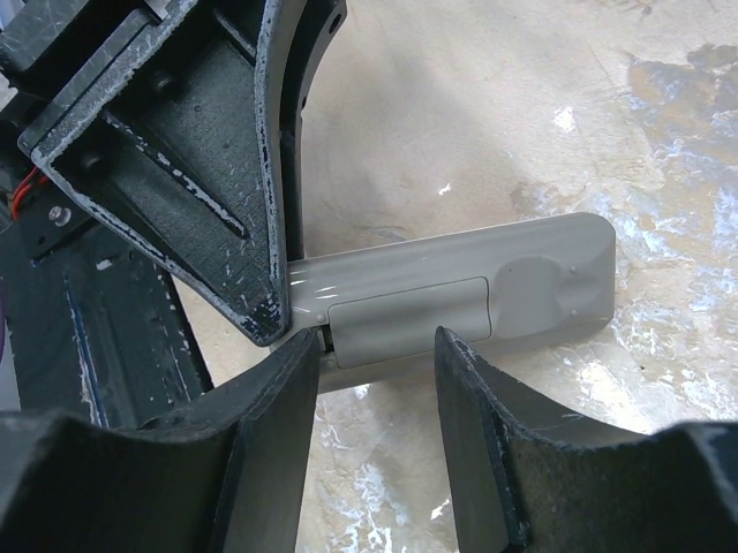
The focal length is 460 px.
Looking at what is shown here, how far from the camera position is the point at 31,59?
0.355 ft

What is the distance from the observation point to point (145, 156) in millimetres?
130

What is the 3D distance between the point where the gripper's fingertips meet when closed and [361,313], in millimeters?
9

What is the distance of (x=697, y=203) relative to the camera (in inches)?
7.49

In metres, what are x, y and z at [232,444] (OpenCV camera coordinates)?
(-0.021, 0.023, 0.064)

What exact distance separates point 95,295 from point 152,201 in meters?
0.180

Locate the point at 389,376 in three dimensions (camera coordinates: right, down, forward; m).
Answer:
(0.004, 0.034, 0.165)

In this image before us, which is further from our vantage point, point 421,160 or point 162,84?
point 421,160

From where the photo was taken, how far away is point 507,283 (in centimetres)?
16.1

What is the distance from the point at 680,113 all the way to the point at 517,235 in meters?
0.115

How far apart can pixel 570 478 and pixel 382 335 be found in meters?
0.107

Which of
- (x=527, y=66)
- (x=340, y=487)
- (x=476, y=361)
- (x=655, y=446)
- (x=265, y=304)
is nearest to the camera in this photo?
(x=655, y=446)

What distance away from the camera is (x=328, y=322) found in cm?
14.9

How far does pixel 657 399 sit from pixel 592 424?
0.126 m

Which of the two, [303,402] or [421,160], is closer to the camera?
[303,402]

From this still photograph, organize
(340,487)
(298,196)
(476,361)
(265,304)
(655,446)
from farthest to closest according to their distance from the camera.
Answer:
(340,487), (298,196), (265,304), (476,361), (655,446)

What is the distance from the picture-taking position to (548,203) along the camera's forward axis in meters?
0.211

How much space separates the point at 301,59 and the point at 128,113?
0.060 metres

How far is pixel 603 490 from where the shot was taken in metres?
0.044

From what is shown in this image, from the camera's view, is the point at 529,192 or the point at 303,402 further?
the point at 529,192

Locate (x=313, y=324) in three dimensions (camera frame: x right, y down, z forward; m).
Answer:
(-0.021, 0.013, 0.148)

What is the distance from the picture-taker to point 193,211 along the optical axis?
0.134 m

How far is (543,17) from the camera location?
24.5cm

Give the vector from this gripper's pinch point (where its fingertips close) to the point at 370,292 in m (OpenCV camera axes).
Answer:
(-0.001, -0.015, 0.003)

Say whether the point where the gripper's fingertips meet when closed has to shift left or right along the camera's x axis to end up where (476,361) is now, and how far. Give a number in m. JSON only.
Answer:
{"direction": "right", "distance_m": 0.026}

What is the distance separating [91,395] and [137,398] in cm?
3.1

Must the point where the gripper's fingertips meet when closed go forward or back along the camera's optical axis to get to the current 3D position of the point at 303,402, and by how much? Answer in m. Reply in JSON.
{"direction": "back", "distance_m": 0.029}
